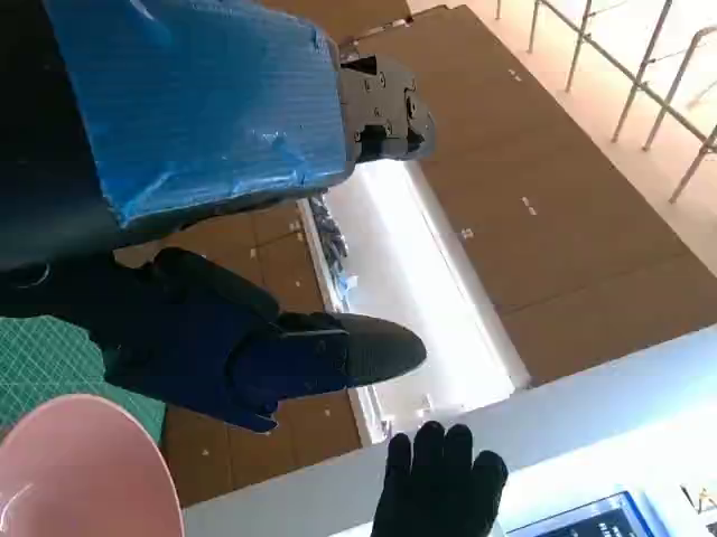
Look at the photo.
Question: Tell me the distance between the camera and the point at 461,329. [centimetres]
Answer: 224

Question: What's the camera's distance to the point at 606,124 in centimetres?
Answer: 284

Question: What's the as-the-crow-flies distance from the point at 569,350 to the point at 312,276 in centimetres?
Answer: 118

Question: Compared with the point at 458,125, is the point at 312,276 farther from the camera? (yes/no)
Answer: No

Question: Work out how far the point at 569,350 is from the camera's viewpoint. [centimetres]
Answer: 181

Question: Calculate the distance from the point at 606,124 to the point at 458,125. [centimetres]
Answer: 103

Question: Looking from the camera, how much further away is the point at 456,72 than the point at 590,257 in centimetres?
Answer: 93

